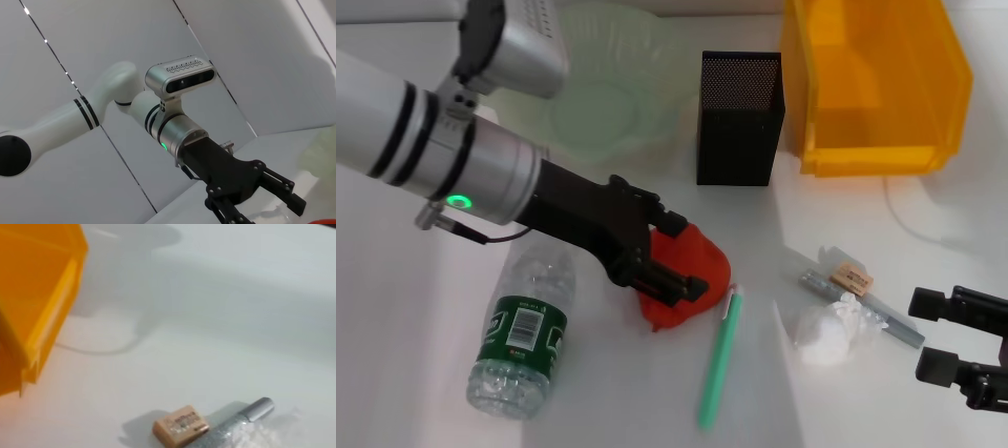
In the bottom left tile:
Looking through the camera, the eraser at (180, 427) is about 34.3 cm away.
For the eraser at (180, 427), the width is 2.2 cm.
